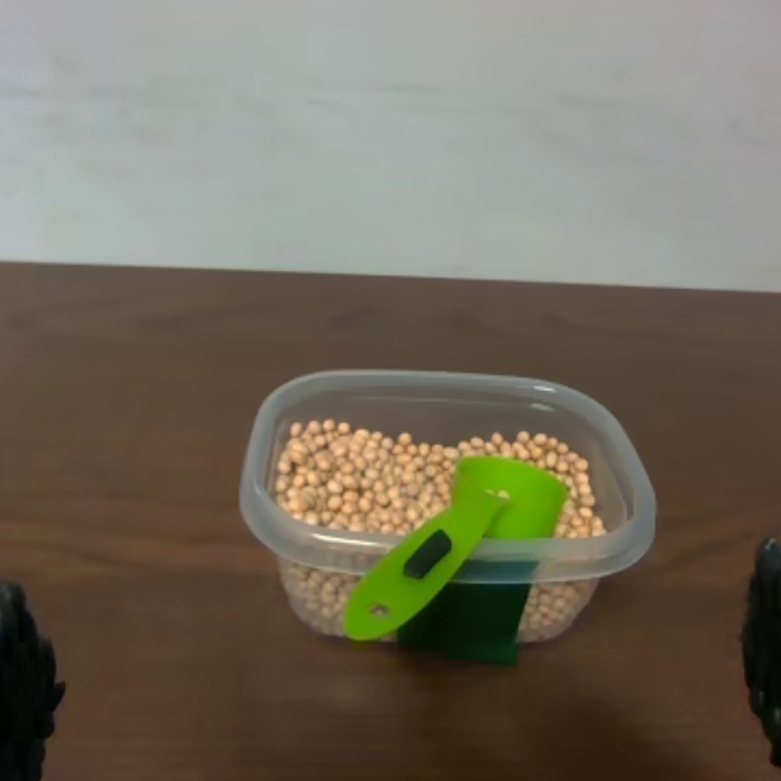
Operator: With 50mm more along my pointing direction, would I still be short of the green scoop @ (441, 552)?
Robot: yes
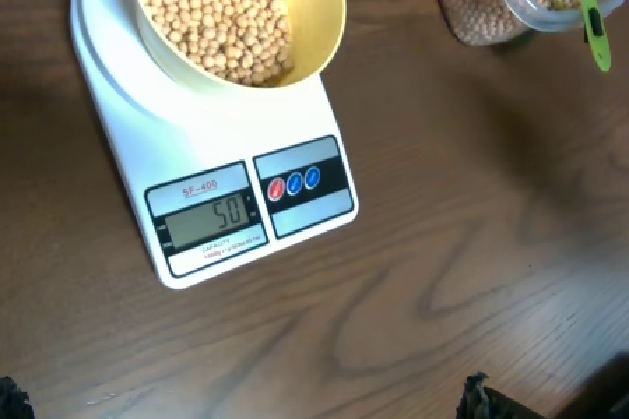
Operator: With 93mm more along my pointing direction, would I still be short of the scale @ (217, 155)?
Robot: yes
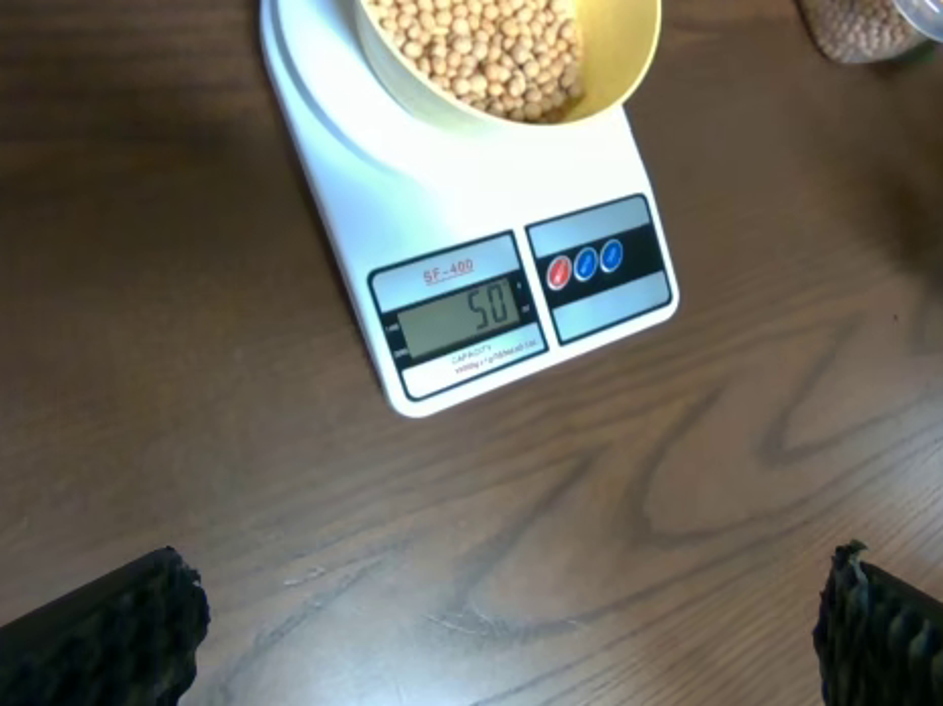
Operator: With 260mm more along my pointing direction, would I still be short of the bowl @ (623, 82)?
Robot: no
